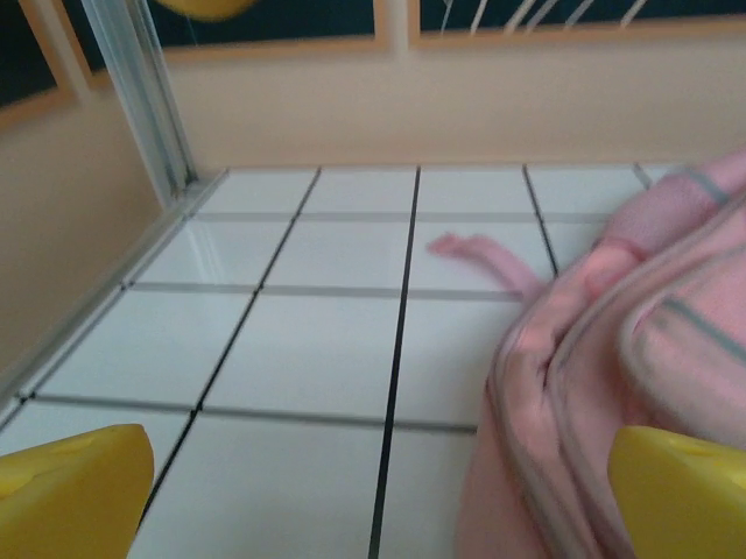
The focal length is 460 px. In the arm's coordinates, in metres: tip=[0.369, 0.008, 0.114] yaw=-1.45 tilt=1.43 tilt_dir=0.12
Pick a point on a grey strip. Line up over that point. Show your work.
Grey strip: pixel (677, 305)
Going straight down, the gripper lands: below the picture
Error right in the picture ≈ 0.118 m
Error up in the picture ≈ 0.086 m
Picture right, in the arm's axes = (cos(yaw), sin(yaw)) = (cos(-1.45), sin(-1.45)) = (0.121, -0.993)
Picture up, in the arm's axes = (-sin(yaw), cos(yaw)) = (0.993, 0.121)
Move = error right × picture right + error up × picture up = 0.118 × (0.121, -0.993) + 0.086 × (0.993, 0.121) = (0.100, -0.107) m
Goal = tip + move = (0.369, 0.008) + (0.100, -0.107) = (0.469, -0.099) m
Distance to move = √(0.100² + (-0.107)²) = 0.146 m
Lined up already (within 0.02 m)? 0.146 ≥ 0.02, so no
